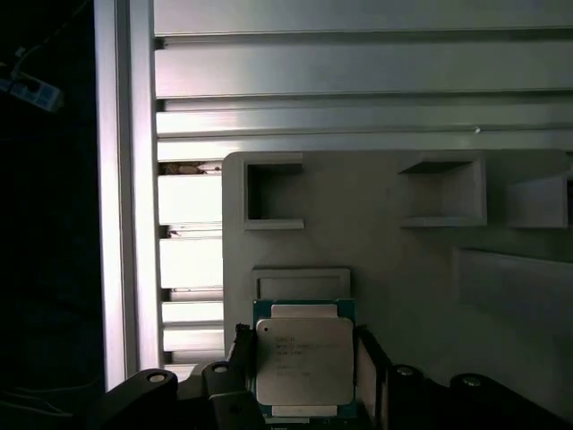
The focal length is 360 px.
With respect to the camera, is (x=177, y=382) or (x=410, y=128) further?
(x=410, y=128)

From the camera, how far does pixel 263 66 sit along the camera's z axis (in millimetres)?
223

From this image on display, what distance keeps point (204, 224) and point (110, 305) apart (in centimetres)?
7.8

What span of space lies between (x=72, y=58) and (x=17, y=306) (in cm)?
76.1

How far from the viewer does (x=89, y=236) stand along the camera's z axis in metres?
1.050

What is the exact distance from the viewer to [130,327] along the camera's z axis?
22.2cm

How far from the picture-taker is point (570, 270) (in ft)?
0.443

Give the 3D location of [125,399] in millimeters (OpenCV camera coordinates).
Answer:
(-42, 46, 92)

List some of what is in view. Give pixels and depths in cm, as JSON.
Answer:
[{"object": "cpu", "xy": [303, 367], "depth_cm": 15.1}, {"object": "grey tray", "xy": [403, 260], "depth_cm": 21.7}, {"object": "ribbed aluminium worktop", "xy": [358, 81], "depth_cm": 22.3}]

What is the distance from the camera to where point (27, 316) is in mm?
1046

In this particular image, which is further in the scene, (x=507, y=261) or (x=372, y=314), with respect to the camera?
(x=372, y=314)

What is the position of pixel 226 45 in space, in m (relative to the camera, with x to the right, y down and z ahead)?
(-0.037, -0.112, 0.223)

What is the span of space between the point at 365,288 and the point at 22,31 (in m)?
1.333

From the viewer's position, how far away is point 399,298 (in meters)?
0.217

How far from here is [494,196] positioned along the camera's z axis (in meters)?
0.218

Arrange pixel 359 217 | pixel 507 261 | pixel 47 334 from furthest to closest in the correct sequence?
pixel 47 334, pixel 359 217, pixel 507 261

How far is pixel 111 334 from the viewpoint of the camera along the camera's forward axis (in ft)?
0.723

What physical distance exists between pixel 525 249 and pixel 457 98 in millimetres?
103
